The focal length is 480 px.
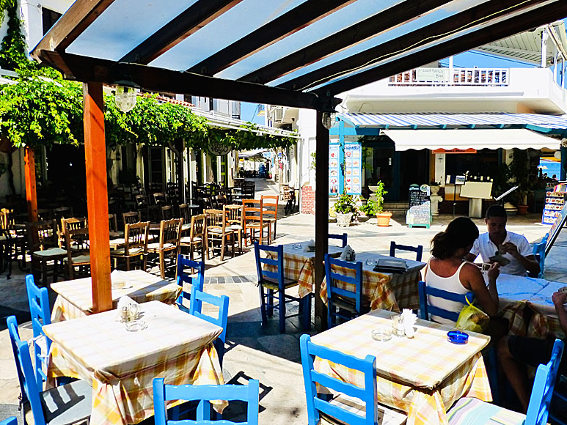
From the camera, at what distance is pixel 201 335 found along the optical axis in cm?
297

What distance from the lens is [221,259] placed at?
896 centimetres

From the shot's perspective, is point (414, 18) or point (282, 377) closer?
point (414, 18)

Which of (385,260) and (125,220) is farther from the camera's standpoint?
(125,220)

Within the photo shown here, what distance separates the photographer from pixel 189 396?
79.2 inches

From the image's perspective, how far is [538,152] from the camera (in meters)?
17.4

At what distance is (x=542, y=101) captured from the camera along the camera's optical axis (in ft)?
56.2

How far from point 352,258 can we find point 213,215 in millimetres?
5252

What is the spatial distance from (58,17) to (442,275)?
12639mm

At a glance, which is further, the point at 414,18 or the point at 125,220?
the point at 125,220

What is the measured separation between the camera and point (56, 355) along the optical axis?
3130 mm

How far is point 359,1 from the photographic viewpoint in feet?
10.8

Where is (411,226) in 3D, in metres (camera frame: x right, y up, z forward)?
(3.65, -0.41, 13.75)

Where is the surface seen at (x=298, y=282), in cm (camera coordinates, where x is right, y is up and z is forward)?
(16, -78, 536)

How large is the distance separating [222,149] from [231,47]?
35.8ft

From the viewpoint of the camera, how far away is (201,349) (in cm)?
302

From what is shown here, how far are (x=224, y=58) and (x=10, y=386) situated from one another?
323cm

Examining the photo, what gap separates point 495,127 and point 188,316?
1376 centimetres

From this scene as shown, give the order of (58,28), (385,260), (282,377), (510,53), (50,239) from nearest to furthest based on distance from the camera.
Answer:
(58,28)
(282,377)
(385,260)
(50,239)
(510,53)

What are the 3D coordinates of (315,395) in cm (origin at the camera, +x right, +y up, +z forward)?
(16, -95, 250)

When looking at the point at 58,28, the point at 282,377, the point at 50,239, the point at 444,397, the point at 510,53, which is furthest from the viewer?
the point at 510,53

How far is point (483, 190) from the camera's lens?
1484 cm

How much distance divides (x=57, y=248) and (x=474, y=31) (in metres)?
6.58
